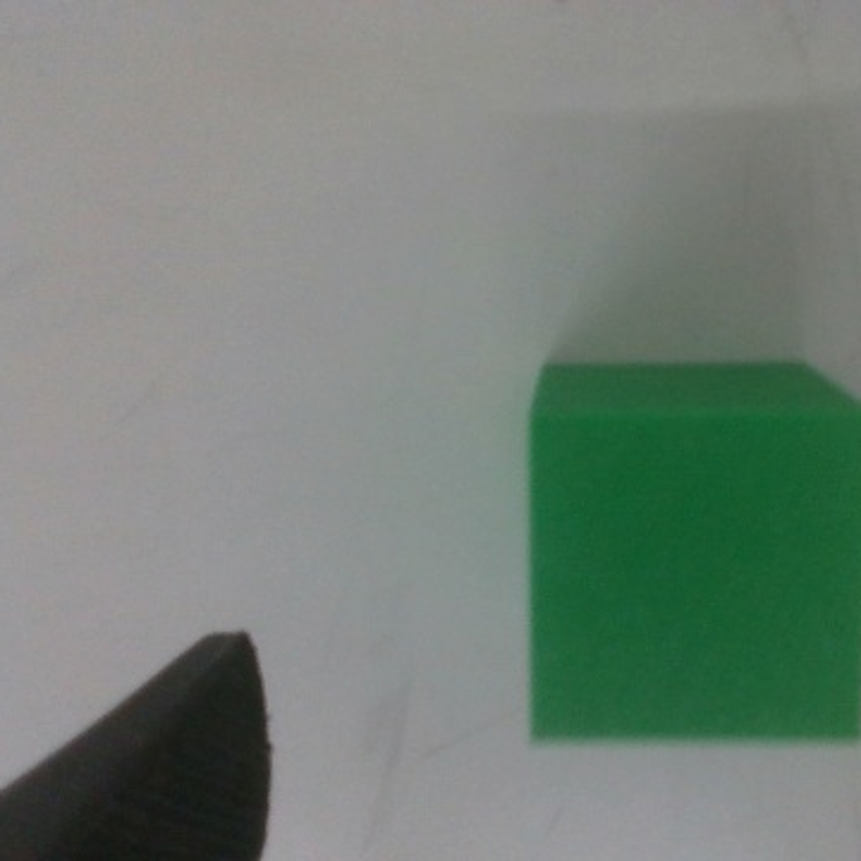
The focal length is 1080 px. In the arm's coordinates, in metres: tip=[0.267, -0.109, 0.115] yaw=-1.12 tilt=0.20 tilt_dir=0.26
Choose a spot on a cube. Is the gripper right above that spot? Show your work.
Cube: at (697, 551)
Going straight down, the gripper lands at: (587, 603)
Error right in the picture ≈ 0.016 m
Error up in the picture ≈ 0.007 m
Picture right, in the arm's axes = (cos(yaw), sin(yaw)) = (cos(-1.12), sin(-1.12)) = (0.436, -0.900)
Picture up, in the arm's axes = (-sin(yaw), cos(yaw)) = (0.900, 0.436)
Move = error right · picture right + error up · picture up = 0.016 · (0.436, -0.900) + 0.007 · (0.900, 0.436) = (0.013, -0.011) m
Target = tip + move = (0.267, -0.109) + (0.013, -0.011) = (0.280, -0.120) m
Distance to move = √(0.013² + (-0.011)²) = 0.017 m
Lined up (within 0.02 m)? 0.017 < 0.02, so yes
